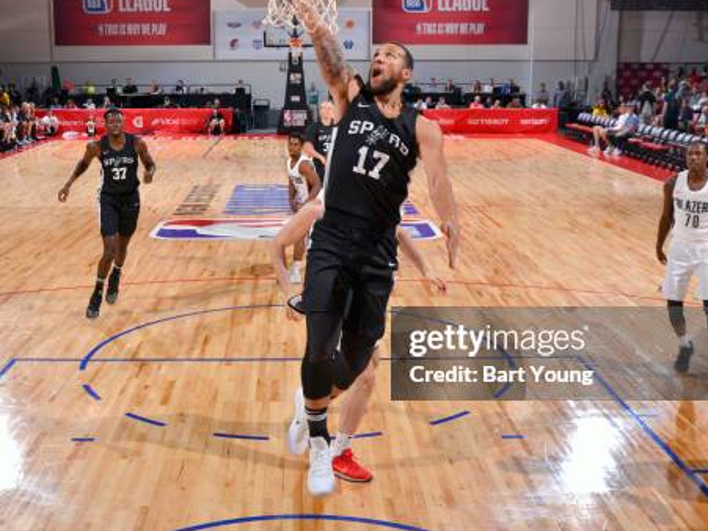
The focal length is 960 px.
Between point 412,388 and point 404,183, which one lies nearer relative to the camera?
point 404,183

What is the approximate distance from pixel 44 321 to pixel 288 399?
3.12m

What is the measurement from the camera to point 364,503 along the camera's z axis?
5.23m

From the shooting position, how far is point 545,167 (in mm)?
21348

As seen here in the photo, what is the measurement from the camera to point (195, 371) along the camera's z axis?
292 inches

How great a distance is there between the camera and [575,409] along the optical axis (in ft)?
22.2

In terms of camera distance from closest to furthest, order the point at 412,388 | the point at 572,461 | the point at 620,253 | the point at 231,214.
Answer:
1. the point at 572,461
2. the point at 412,388
3. the point at 620,253
4. the point at 231,214

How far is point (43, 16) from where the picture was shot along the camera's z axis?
32.1m

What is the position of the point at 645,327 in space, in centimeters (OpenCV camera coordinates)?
(262, 56, 881)

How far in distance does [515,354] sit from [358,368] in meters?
3.33

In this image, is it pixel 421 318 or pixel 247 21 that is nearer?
pixel 421 318

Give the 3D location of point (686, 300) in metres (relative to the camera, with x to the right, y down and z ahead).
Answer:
(3.25, 0.34, 9.60)

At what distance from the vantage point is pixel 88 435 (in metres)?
6.08

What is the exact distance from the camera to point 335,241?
455 cm

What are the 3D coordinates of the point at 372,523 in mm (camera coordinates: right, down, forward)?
(96, 1331, 4992)

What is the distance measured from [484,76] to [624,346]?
2606 centimetres

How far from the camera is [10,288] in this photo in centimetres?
1008

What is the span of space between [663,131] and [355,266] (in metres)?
19.3

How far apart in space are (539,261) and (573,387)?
4.56 meters

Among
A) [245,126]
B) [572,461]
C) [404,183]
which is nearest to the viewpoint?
[404,183]

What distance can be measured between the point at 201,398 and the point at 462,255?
5.81 metres

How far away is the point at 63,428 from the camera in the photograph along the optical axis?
20.3 feet

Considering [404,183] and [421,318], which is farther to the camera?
[421,318]
